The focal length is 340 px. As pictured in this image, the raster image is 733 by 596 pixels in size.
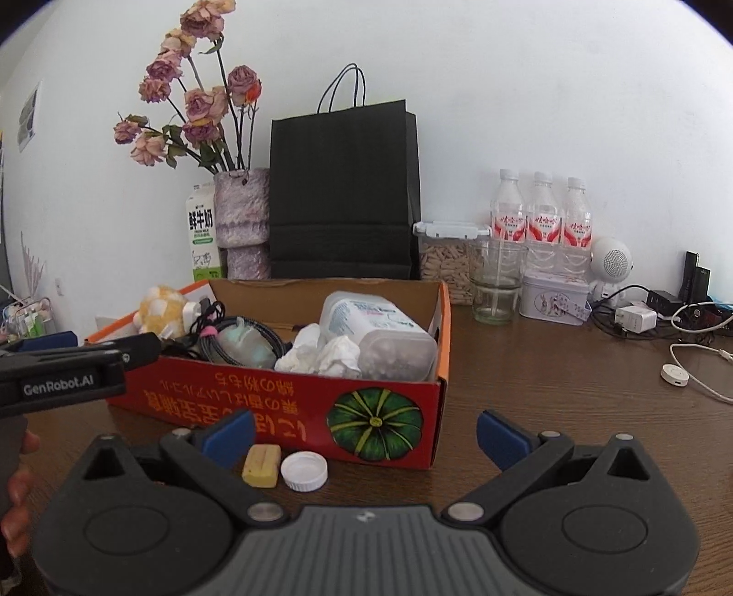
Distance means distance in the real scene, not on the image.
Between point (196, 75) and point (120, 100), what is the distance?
0.56 m

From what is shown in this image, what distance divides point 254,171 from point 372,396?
0.52 meters

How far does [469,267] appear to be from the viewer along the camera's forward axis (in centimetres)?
49.8

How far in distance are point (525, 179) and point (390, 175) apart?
241 millimetres

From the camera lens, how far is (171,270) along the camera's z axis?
32.16 inches

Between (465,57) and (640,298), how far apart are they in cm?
55.2

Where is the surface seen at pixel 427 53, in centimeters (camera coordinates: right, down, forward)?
(10.9, -50.8, 46.4)

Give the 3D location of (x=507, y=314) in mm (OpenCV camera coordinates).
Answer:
(193, -23, 444)

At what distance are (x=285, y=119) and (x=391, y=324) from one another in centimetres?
47.5

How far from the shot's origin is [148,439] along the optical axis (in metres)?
0.23

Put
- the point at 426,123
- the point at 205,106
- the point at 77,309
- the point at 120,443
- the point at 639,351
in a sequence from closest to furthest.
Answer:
1. the point at 120,443
2. the point at 639,351
3. the point at 205,106
4. the point at 426,123
5. the point at 77,309

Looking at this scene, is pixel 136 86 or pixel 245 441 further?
pixel 136 86

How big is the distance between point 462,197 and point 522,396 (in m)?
0.40

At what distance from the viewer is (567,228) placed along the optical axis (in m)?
0.48

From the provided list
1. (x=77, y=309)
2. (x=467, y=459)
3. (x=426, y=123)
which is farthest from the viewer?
(x=77, y=309)

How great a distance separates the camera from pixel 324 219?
535mm

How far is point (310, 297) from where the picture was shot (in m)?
0.42

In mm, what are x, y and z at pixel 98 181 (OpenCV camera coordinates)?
(-915, -507, 800)

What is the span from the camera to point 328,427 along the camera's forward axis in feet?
0.68

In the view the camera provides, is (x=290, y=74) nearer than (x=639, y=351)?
No

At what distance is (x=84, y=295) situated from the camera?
3.365ft

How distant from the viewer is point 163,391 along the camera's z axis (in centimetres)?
23.3

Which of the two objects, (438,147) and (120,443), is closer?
(120,443)
